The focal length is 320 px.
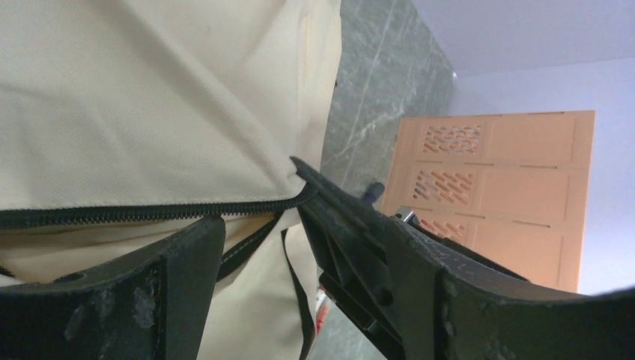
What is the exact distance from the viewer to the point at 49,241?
16.0 cm

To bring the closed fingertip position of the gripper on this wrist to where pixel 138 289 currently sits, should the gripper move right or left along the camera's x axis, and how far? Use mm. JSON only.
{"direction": "left", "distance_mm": 37}

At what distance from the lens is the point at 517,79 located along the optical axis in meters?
0.760

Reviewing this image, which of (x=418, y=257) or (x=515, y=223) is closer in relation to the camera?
(x=418, y=257)

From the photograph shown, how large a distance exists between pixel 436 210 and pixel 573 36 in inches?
17.96

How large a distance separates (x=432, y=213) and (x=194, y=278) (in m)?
0.449

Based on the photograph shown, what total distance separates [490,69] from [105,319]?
0.902m

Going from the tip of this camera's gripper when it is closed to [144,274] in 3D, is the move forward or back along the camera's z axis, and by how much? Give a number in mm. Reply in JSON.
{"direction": "back", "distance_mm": 69}

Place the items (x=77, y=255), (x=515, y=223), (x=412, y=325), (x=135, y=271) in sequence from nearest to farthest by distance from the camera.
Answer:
1. (x=135, y=271)
2. (x=412, y=325)
3. (x=77, y=255)
4. (x=515, y=223)

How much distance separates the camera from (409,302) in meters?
0.109

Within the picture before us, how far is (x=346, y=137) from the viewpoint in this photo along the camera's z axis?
1.506ft

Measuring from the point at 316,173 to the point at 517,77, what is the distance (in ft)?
2.623

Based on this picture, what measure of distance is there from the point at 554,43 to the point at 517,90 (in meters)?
0.134

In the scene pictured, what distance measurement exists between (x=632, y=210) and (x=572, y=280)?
0.370 metres

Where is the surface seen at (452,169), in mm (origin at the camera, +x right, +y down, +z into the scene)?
(214, -20, 506)

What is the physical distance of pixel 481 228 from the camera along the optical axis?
455 mm

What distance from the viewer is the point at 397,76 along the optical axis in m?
0.565

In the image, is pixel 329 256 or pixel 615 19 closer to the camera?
pixel 329 256

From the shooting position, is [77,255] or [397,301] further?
[77,255]

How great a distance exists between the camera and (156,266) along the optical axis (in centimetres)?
8.7

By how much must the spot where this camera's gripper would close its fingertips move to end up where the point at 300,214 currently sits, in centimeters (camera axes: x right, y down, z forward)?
(-0.3, 0.1, 3.2)

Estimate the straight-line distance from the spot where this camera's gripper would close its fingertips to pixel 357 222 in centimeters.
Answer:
2.7

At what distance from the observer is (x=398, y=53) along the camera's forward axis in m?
0.561

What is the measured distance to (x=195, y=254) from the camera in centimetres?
11.3

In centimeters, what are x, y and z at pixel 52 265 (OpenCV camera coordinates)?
(-13.3, 4.2, 16.1)

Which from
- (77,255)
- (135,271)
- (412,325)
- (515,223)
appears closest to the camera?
(135,271)

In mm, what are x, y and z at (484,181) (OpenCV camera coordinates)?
(246, 0, 472)
